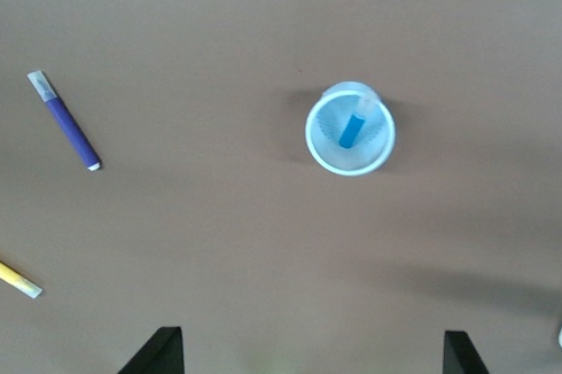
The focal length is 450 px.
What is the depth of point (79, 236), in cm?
61.3
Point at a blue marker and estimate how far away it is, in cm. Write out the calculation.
Position in the image: (37, 77)
Opposite edges: (33, 72), (97, 168)
Size in the image = sqrt((97 - 33)^2 + (168 - 72)^2) = 115 px
Real size: about 13.5 cm
Distance = focal length * real size / size in the image = 450 * 13.5 / 115 = 52.8 cm
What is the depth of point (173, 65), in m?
0.53
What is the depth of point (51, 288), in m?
0.64
